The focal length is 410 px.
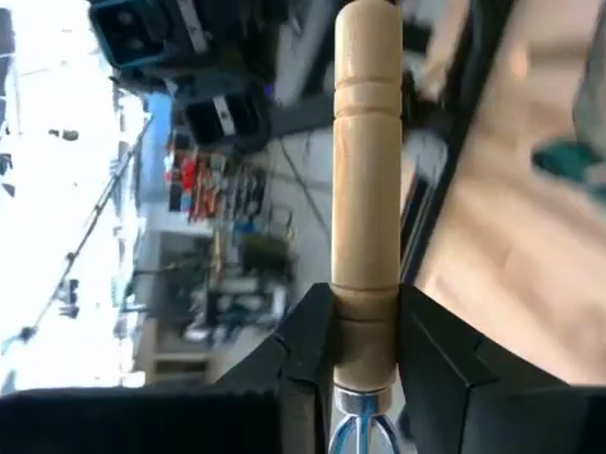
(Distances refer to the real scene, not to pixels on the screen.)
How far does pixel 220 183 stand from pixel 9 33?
2331 mm

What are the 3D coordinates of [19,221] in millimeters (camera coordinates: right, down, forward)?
(-2693, -53, 4035)

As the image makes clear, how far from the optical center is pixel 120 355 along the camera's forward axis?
4.589 meters

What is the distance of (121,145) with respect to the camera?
4.454m

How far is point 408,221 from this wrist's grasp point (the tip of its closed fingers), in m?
0.567

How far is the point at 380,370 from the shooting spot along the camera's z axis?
9.3 cm

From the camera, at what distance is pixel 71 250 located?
4361 millimetres

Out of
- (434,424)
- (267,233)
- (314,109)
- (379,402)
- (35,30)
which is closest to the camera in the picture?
(434,424)

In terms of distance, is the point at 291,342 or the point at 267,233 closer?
the point at 291,342

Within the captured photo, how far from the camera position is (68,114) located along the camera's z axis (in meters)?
4.170

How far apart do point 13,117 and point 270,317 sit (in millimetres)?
3186

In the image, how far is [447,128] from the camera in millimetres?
541

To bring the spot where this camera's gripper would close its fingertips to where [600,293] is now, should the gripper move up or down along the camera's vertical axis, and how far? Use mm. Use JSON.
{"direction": "down", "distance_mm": 38}

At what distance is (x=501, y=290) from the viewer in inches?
18.08

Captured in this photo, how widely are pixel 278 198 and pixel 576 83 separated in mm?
5064

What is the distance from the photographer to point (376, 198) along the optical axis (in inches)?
3.72

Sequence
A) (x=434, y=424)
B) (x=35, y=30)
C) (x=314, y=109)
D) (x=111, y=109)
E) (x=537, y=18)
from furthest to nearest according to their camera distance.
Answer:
(x=111, y=109)
(x=35, y=30)
(x=314, y=109)
(x=537, y=18)
(x=434, y=424)

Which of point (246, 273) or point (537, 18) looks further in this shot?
point (246, 273)

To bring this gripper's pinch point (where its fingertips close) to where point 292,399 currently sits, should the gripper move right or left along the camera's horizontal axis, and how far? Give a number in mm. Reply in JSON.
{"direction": "left", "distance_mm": 18}

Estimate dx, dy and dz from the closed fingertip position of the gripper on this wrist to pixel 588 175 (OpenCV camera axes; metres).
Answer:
(0.140, -0.048, 0.105)

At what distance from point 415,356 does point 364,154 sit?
46 mm

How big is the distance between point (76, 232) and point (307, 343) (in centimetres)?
491.9

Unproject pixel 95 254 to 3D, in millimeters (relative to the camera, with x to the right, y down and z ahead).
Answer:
(-2203, 291, 4474)

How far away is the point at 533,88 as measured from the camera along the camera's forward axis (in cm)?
43.5

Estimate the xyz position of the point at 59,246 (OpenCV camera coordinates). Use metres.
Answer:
(-2.476, 0.201, 4.309)

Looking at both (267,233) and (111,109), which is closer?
(111,109)

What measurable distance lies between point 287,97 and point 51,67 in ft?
13.043
